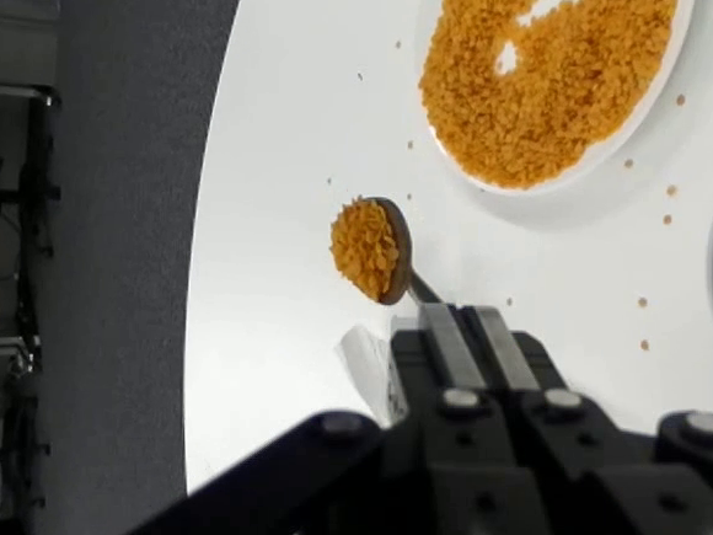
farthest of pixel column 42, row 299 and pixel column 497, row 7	pixel column 42, row 299
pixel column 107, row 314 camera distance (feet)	11.5
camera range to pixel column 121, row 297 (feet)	11.0
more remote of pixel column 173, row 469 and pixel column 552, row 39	pixel column 173, row 469
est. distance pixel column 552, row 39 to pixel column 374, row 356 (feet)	0.7
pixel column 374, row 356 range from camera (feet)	1.6
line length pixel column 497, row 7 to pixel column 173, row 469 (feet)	8.7
